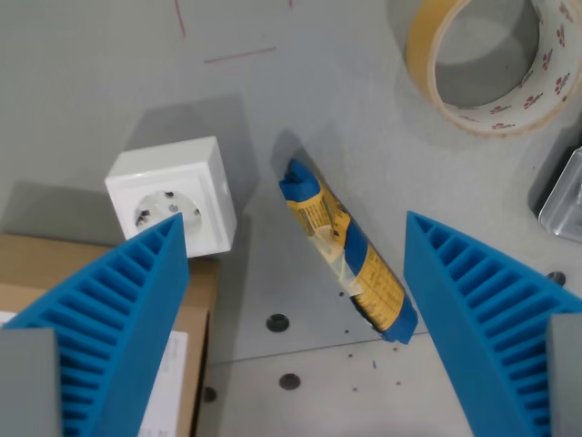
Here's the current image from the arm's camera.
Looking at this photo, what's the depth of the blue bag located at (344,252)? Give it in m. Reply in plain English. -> Relative to the camera, the blue bag located at (344,252) sits at a depth of 0.357 m.
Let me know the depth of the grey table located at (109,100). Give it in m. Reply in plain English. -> Relative to the camera, the grey table located at (109,100) sits at a depth of 0.340 m.
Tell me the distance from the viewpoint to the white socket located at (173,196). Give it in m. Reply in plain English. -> The white socket located at (173,196) is at a depth of 0.334 m.
